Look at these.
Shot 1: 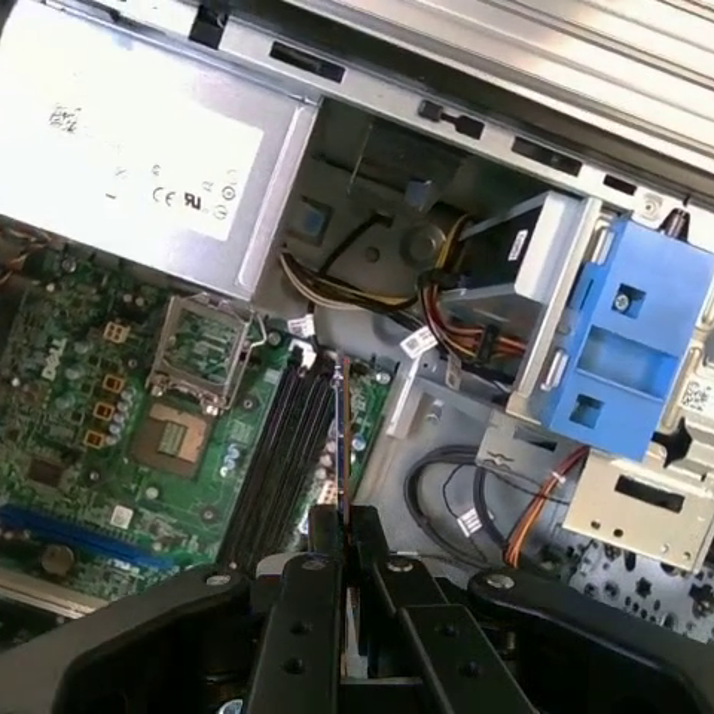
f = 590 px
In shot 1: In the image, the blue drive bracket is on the right.
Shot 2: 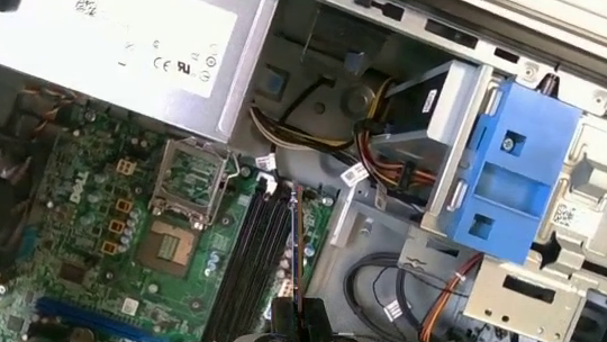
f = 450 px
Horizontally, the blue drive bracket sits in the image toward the right.
